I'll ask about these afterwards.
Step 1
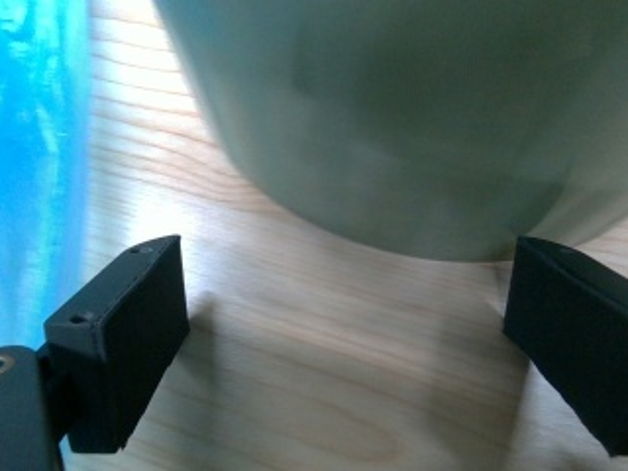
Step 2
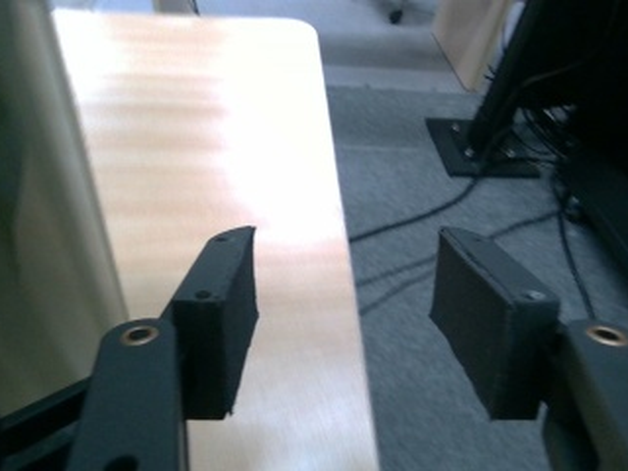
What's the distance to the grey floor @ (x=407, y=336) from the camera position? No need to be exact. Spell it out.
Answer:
ninety-seven centimetres
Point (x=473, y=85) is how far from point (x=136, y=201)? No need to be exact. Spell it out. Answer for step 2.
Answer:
one hundred seventy-two centimetres
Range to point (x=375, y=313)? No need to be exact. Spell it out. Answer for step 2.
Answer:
one hundred centimetres
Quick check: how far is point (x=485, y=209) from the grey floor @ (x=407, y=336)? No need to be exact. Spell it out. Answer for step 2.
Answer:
fifty-one centimetres
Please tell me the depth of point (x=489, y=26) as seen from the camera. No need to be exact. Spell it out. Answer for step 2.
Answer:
one hundred fifty-three centimetres
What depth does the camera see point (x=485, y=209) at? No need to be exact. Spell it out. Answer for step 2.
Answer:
one hundred twenty-five centimetres
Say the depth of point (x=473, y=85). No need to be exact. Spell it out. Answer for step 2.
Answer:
one hundred sixty-seven centimetres
